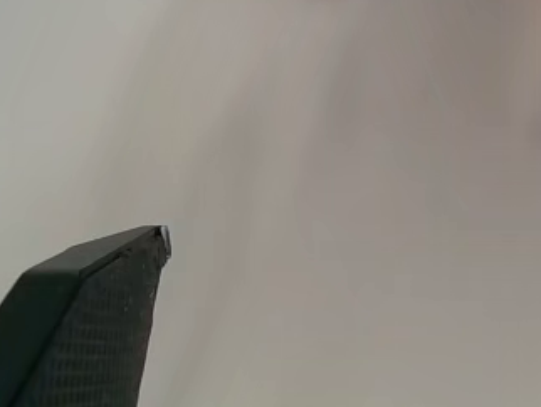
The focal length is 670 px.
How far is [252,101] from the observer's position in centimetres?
18.9

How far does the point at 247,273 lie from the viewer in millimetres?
168

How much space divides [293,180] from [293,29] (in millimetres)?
49

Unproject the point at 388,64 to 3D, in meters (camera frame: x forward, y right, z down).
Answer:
(0.187, 0.034, -0.040)

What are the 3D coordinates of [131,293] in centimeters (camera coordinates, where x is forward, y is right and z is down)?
(9.2, -1.8, 1.2)

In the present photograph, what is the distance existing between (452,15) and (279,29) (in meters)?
0.05

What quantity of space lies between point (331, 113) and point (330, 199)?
0.085 feet

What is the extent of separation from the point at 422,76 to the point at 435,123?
0.02m

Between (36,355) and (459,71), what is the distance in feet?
0.48

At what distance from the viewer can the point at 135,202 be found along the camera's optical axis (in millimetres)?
181

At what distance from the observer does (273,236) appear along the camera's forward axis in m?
0.17

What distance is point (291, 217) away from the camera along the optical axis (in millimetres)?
174

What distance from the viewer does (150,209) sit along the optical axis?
7.08 inches

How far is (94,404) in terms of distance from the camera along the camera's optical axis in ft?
0.26

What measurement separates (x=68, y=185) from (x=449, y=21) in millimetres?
117

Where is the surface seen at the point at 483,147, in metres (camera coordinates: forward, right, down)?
(0.173, 0.057, -0.015)

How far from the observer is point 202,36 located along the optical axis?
0.20 meters

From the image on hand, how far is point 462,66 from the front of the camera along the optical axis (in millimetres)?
183
